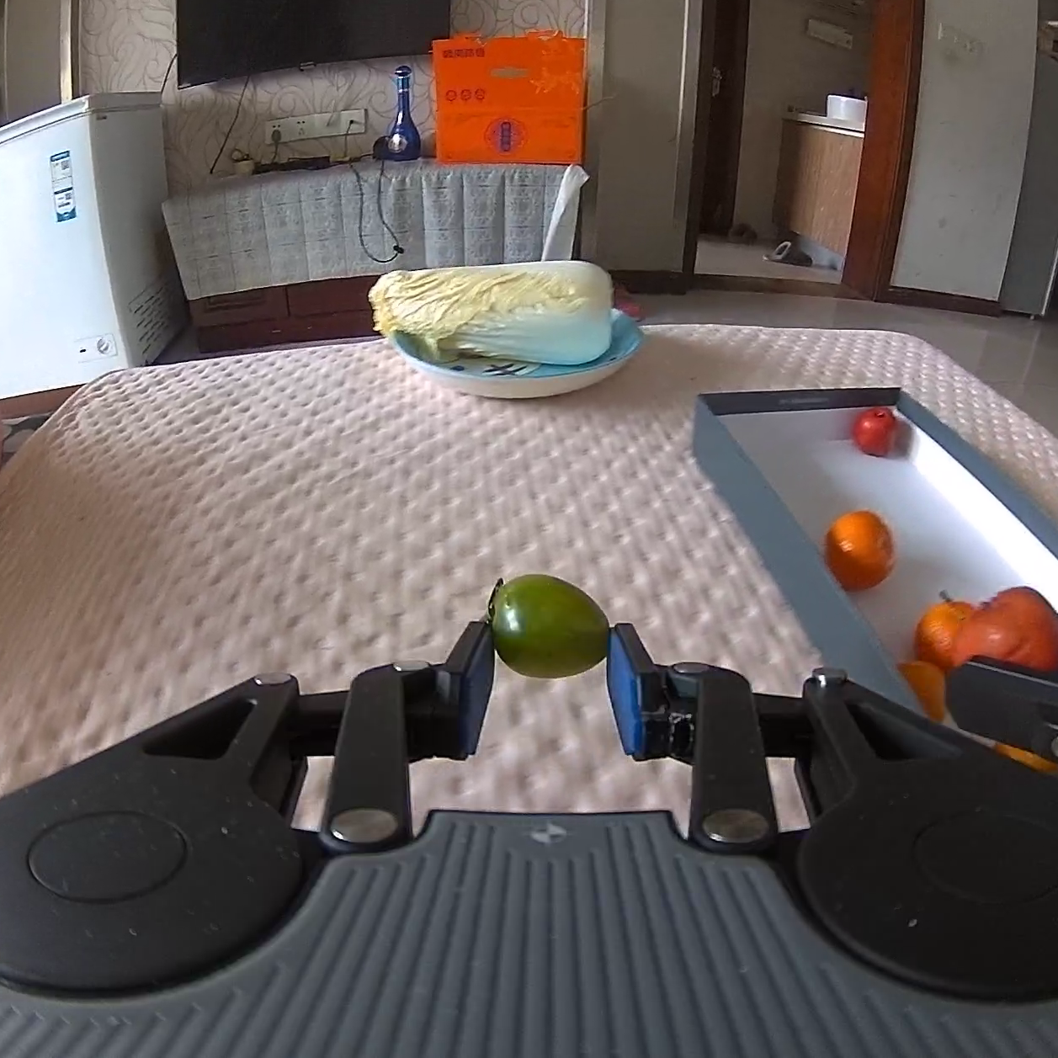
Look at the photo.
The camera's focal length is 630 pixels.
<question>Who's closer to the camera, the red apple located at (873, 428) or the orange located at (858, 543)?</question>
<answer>The orange.</answer>
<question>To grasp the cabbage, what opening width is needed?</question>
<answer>7.2 cm.</answer>
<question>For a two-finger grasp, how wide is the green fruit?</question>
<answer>2.9 cm.</answer>
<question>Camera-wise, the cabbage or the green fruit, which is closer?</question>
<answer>The green fruit.</answer>
